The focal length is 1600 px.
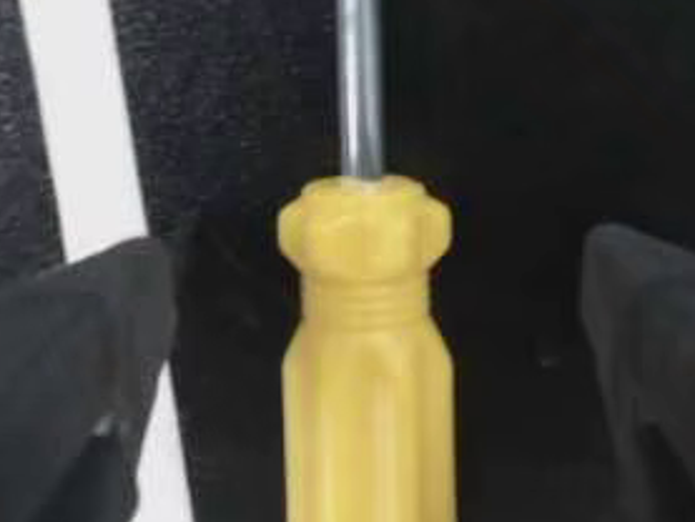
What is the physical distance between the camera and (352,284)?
0.433 ft

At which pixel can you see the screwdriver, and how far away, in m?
(367, 483), 0.134 m

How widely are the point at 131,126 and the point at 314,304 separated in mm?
31

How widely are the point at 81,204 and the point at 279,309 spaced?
2.2 cm

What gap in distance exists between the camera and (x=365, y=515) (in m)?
0.134

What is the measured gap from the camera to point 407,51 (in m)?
0.149

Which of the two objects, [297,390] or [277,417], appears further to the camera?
[277,417]

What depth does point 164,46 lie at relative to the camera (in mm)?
151

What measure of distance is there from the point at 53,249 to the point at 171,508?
2.9cm

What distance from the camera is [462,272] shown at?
0.507ft

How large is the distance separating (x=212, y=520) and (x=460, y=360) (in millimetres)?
31

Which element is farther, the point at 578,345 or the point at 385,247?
the point at 578,345

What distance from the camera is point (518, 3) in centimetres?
14.8

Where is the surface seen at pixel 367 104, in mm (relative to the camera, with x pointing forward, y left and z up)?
(147, -2, 14)

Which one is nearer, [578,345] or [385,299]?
[385,299]

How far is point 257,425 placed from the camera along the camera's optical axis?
161 millimetres

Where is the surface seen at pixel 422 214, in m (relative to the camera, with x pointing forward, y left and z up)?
(0.133, -0.006, 0.004)

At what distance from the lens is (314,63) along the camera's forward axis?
0.494 feet
